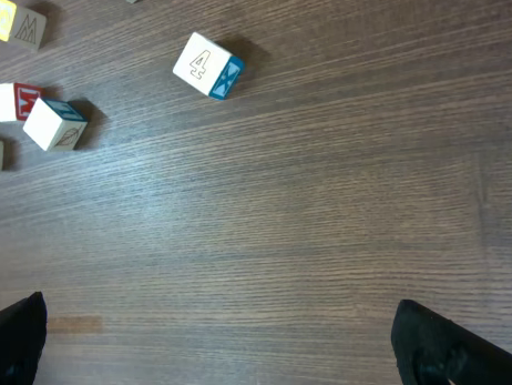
Tell me the width of the cube at pixel column 208, row 68 in the real world. Answer in mm. Digits only.
41
How far off is the cube at pixel column 208, row 68 from whoever took this picture (mm)? Digits only.
228
Camera distance of the block at pixel column 57, row 123 (mm)? Digits only.
272
